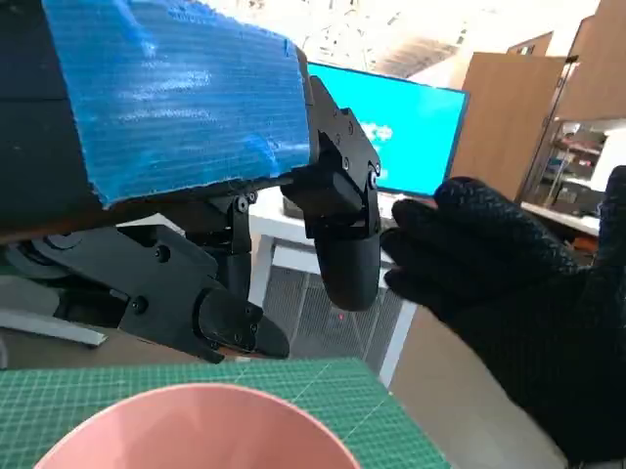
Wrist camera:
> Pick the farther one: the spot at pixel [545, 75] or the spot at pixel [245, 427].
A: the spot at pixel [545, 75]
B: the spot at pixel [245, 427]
A
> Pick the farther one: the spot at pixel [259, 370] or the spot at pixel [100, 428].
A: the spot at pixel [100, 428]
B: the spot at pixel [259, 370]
B
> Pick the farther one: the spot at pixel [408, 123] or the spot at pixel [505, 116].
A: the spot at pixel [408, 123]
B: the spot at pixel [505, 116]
B
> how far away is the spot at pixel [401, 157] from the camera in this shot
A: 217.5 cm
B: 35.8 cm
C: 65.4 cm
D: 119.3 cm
D
